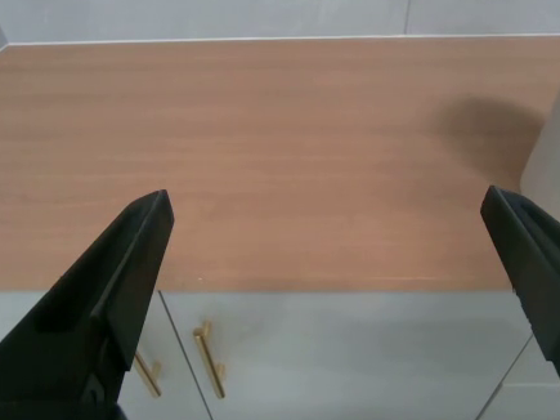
- The surface at <281, 186> — depth, in cm? Roughly is fine. Write numbers in words.
- forty-six centimetres
- Of the surface at <364, 110> and the surface at <367, 36>, which sits deeper in the scene?
- the surface at <367, 36>
- What's the 3D distance the surface at <281, 186> to the surface at <285, 139>, in cm? Roughly is fine. Write numbers in words.
- nine centimetres
- How far is the surface at <285, 139> from me, looking through this camera, in cm? Roughly is fine. Write numbers in words.
- fifty-two centimetres
- Depth reading at the surface at <417, 116>, in cm? Roughly is fine. Write numbers in words.
- fifty-five centimetres
- The surface at <153, 13> is how far from the camera, in cm? Roughly is fine. Write numbers in words.
- seventy-seven centimetres
- What is the distance between the camera and the surface at <393, 184>, in cm? Roughly is fine. Write numbers in words.
- forty-five centimetres
